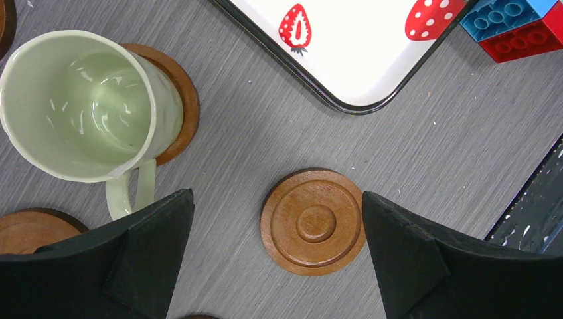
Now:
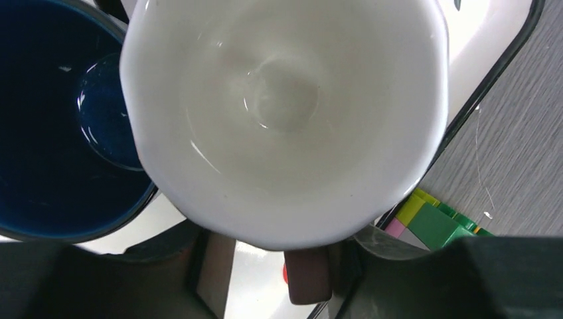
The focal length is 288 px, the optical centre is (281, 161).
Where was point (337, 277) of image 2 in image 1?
on the gripper
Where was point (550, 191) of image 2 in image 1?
out of view
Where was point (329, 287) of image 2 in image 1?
on the gripper
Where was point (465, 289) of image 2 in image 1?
on the gripper
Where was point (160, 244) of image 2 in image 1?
on the gripper
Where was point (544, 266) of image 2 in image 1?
on the gripper
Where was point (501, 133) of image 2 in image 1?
out of view
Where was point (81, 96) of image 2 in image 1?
out of view
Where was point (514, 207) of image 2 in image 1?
out of view
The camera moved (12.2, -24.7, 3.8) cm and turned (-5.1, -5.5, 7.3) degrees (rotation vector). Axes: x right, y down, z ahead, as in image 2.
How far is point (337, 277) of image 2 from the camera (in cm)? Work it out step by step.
Same point in image 1: it moves with the camera, so can't triangulate
Estimated depth ≈ 9.5 cm
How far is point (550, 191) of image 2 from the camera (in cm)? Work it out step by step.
Same point in image 1: out of view, so can't triangulate
Estimated depth ≈ 20.1 cm
